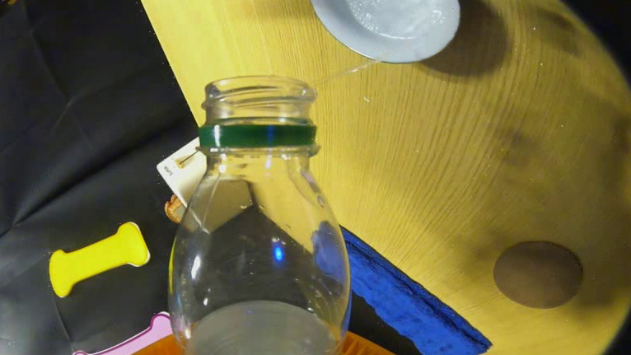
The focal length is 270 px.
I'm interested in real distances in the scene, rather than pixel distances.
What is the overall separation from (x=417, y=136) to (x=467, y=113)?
4.1 cm

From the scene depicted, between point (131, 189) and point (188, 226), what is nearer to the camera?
point (188, 226)

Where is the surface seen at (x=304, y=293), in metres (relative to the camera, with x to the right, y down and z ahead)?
(-0.002, 0.038, 0.069)

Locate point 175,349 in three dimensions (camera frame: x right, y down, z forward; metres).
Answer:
(-0.056, 0.084, 0.078)

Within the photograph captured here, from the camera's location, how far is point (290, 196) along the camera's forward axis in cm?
7.3

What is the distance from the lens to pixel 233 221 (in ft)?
0.221

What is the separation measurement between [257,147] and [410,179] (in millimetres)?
140

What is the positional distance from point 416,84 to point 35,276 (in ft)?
2.603

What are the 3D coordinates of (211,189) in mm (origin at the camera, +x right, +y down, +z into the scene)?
(-29, 3, 70)

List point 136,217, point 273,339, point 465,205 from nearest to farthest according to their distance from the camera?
point 273,339 → point 465,205 → point 136,217

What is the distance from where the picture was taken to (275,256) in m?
0.068

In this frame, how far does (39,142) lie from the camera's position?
0.457 metres

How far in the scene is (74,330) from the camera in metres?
0.285

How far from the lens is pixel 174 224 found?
19.74 inches

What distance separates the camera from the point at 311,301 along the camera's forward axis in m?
0.070

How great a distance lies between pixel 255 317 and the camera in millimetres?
64

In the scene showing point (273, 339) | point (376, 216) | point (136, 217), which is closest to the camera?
point (273, 339)

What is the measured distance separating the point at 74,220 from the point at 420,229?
2.221ft

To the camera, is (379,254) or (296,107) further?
(379,254)

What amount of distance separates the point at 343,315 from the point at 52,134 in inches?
34.97

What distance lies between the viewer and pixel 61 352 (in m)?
0.234

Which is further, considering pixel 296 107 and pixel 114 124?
pixel 114 124

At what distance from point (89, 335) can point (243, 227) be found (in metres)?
0.599
